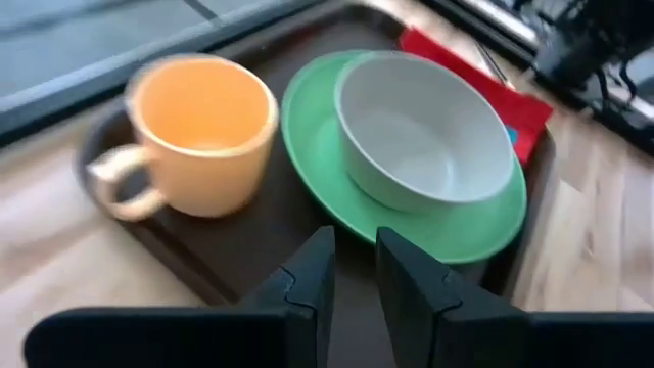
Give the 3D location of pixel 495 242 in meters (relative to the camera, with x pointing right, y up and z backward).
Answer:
(0.148, -0.050, -0.295)

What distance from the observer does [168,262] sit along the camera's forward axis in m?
0.225

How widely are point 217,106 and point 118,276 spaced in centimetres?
14.3

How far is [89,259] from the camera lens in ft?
0.753

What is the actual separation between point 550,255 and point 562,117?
0.289 m

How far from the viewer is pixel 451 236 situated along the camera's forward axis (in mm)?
311

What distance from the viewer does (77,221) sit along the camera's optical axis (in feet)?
0.788

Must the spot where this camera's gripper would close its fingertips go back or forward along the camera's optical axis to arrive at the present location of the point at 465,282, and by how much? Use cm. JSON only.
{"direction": "back", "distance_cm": 4.0}

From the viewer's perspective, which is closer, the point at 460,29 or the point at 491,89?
the point at 491,89

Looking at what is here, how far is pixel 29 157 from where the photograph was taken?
25.5 cm

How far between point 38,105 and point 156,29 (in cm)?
164.2

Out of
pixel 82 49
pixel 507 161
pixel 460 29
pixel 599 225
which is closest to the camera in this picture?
pixel 507 161

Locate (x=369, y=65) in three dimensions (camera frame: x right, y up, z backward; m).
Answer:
(0.041, 0.124, -0.339)

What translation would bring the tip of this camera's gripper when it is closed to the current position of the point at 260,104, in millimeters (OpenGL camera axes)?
(-61, 79, -133)

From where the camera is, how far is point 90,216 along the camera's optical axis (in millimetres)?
245

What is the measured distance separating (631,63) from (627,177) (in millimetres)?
188

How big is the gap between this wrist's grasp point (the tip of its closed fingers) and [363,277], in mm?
180

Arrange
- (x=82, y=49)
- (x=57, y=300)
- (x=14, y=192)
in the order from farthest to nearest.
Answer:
(x=82, y=49) → (x=14, y=192) → (x=57, y=300)

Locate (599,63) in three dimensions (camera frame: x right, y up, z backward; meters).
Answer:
(0.418, 0.191, -0.507)

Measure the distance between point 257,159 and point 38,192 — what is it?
170mm

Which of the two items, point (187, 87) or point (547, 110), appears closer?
point (187, 87)

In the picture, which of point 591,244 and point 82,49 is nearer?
point 591,244

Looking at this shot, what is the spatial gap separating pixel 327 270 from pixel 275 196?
0.732 ft

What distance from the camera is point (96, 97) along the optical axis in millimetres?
289

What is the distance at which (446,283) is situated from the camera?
0.069m

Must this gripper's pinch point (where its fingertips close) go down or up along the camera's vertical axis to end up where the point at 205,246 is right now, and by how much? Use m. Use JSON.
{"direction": "down", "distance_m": 0.027}

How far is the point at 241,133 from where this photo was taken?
10.78 inches
